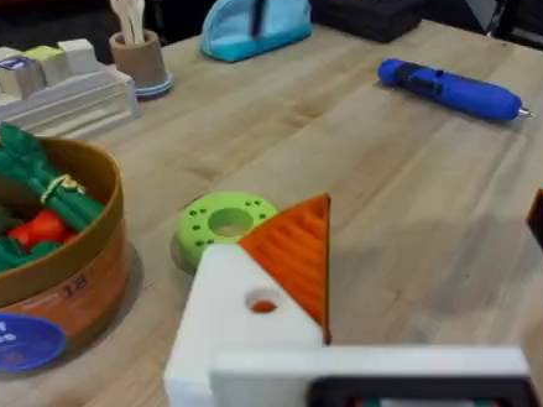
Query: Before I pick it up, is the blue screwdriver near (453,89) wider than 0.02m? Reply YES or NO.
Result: YES.
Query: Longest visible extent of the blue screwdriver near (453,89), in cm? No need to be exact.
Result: ~22cm.
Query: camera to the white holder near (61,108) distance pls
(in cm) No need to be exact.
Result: ~48cm.
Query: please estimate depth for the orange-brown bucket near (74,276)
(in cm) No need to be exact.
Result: ~26cm.
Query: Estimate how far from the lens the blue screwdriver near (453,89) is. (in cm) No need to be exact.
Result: ~61cm.
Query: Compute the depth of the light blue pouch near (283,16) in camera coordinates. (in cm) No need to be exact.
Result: ~75cm.
